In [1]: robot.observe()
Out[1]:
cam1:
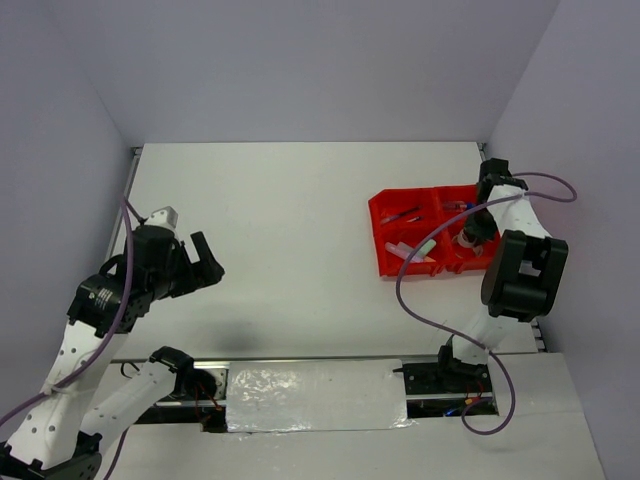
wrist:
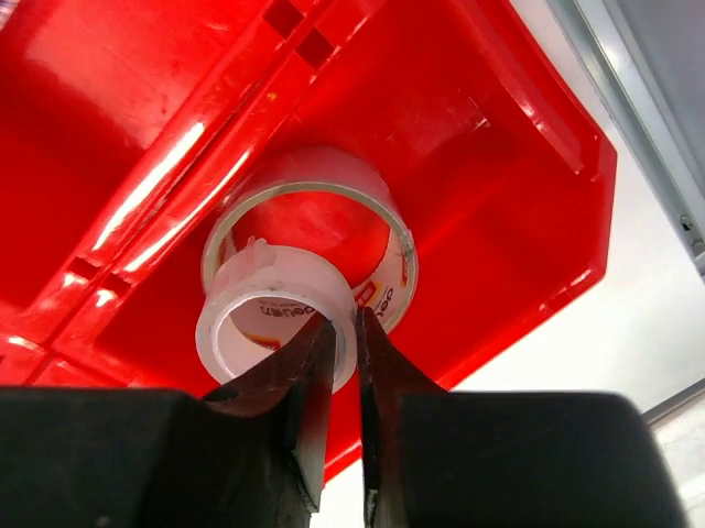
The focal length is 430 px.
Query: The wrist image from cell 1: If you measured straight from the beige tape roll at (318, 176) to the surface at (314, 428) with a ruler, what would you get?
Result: 3.4 inches
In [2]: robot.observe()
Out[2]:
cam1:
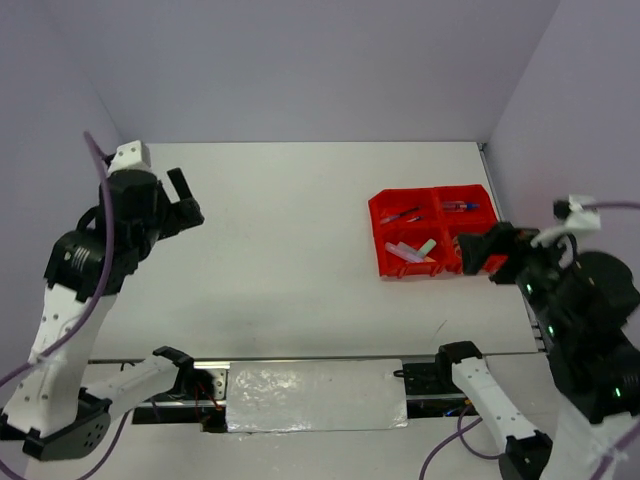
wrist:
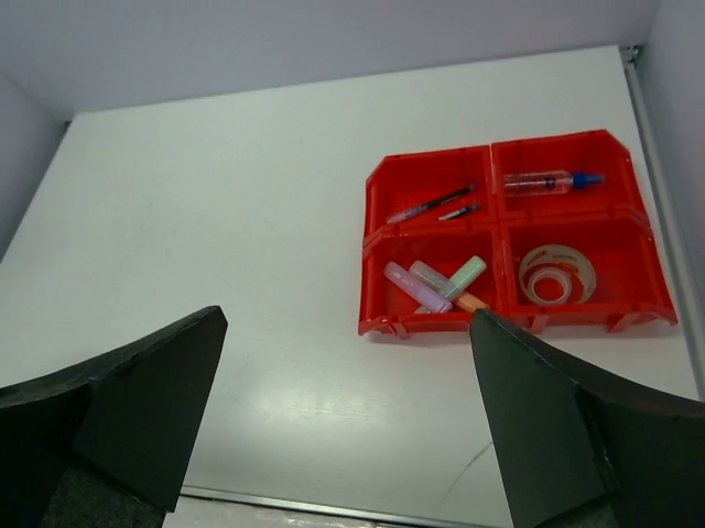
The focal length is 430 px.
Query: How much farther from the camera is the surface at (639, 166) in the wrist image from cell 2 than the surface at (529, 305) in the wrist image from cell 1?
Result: 17.2 inches
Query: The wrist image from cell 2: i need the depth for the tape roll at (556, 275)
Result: 20.9 inches
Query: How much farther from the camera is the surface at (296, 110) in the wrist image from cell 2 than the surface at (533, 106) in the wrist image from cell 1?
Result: 25.7 inches
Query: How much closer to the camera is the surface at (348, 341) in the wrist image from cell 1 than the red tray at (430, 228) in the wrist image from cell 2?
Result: 15.5 inches
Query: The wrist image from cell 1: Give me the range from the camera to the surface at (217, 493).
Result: 1.8 inches
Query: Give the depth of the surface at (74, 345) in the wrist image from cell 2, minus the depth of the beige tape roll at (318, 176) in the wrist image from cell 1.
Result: 20.8 inches
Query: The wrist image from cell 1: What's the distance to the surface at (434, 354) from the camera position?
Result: 6.7 inches
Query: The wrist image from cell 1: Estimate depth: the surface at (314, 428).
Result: 4.0 inches
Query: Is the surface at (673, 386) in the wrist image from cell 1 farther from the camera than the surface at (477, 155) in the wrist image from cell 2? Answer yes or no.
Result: no
